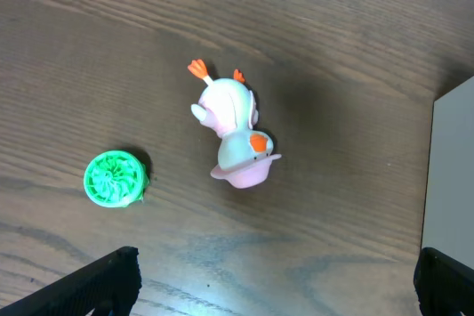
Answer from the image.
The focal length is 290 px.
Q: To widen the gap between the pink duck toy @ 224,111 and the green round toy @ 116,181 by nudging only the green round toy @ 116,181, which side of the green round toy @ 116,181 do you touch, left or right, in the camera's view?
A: right
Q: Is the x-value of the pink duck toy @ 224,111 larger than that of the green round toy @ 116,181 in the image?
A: yes
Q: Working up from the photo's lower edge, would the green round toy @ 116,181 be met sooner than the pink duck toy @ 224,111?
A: yes
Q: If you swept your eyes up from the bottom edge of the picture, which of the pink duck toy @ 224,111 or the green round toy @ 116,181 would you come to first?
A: the green round toy
